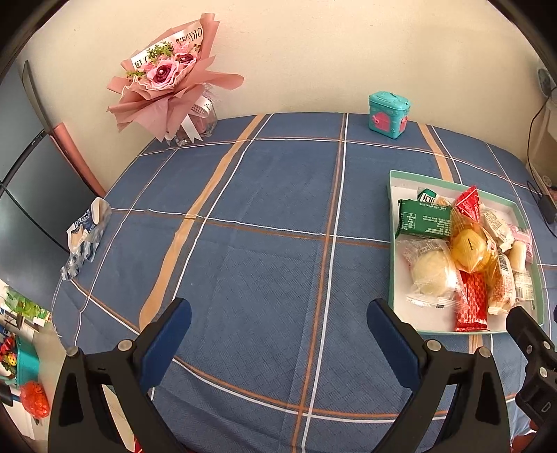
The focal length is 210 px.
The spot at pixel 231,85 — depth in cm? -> 37.7cm
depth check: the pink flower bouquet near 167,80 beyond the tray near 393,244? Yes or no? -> yes
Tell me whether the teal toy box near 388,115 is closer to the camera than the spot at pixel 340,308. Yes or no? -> no
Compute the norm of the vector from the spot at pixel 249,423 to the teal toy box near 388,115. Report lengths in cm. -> 54.2cm
